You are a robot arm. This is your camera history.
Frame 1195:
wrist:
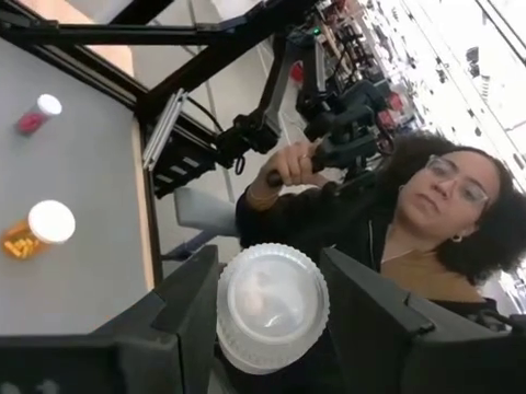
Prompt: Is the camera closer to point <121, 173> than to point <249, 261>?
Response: No.

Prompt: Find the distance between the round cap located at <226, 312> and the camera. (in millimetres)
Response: Approx. 100 millimetres.

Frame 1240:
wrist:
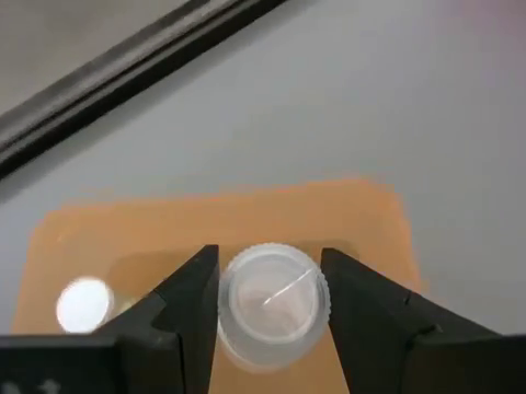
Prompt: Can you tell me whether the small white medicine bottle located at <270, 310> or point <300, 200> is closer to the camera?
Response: The small white medicine bottle located at <270, 310>.

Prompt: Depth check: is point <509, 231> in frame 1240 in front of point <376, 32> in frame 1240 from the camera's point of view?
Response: Yes.

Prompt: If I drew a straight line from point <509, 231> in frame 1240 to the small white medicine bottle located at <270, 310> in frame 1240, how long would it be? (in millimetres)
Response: Approx. 200 millimetres.

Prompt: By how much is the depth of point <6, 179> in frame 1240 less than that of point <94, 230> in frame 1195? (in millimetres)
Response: 174 millimetres.

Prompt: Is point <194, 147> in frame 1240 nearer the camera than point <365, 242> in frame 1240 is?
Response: No.

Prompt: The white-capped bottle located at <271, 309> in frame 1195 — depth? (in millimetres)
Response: Approx. 100 millimetres.

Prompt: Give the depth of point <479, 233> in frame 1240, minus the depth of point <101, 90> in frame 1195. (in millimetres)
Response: -333 millimetres.

